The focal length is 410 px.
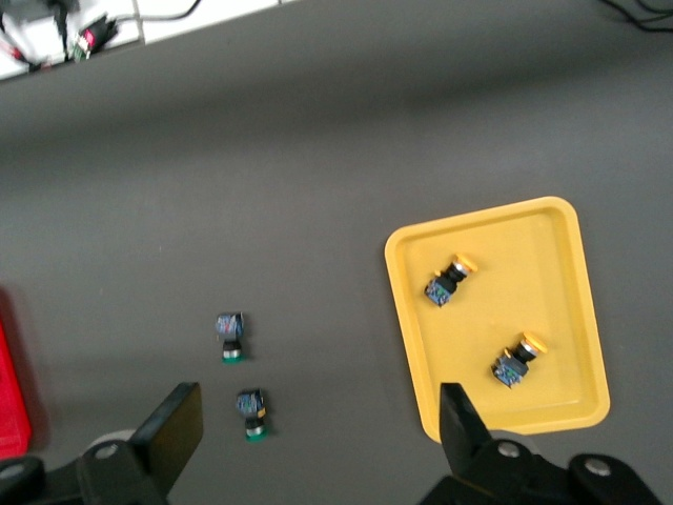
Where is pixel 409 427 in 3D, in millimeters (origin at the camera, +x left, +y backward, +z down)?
(-112, -650, 278)

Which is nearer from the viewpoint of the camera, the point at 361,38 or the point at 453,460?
the point at 453,460

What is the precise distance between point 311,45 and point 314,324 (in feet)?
1.417

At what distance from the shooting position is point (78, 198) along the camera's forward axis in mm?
710

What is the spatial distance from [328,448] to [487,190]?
487 mm

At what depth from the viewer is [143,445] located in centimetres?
11.5

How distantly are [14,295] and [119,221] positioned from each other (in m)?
0.271

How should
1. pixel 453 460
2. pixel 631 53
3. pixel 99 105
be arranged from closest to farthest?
1. pixel 453 460
2. pixel 631 53
3. pixel 99 105

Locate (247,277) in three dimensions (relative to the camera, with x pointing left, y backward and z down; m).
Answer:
(0.151, -0.671, 0.038)

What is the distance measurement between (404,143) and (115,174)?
0.490 metres

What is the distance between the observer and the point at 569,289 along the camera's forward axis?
1.909 ft

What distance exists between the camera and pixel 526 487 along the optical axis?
0.302 feet

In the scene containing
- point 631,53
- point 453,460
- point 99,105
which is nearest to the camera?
point 453,460

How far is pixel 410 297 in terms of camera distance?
621 millimetres

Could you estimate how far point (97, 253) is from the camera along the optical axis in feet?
2.349

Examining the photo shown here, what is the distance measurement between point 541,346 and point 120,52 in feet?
2.647

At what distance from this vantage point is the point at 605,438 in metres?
0.600

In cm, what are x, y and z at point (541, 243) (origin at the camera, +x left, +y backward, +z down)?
(-29.0, -58.4, -1.5)

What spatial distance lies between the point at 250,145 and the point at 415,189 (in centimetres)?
26.9

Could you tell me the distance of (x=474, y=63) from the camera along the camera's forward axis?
576mm

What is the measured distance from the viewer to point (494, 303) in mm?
604

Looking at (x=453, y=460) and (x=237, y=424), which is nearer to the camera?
(x=453, y=460)

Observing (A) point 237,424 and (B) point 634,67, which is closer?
(B) point 634,67
